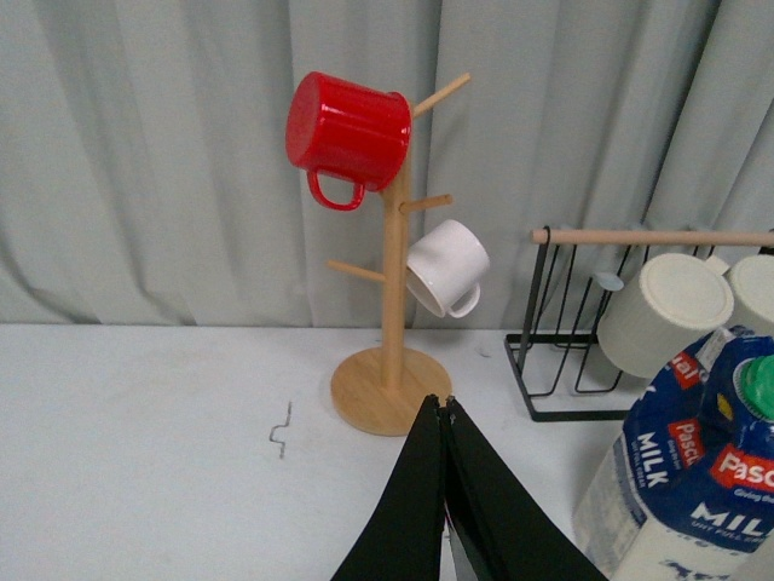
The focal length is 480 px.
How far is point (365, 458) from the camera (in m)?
0.44
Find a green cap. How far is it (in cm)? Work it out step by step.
Position in the image: (756, 378)
Opposite edges: (757, 358), (757, 410)
Apparent size = 410 − 358 = 52 px
True size ≈ 2.5 cm
Depth = focal length × true size ÷ apparent size = 480 × 2.5 ÷ 52 = 23.1 cm
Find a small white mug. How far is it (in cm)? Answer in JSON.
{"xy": [679, 299], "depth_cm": 38.7}
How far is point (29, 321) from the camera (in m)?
0.60
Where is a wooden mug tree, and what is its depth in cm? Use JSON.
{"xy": [380, 386], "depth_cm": 49.8}
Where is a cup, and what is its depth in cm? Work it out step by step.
Position in the image: (448, 263)
Opposite edges: (416, 298), (482, 245)
Apparent size = √((482 − 416)² + (298 − 245)²) = 85 px
True size ≈ 8.4 cm
Depth = focal length × true size ÷ apparent size = 480 × 8.4 ÷ 85 = 47.4 cm
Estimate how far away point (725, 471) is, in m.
0.23
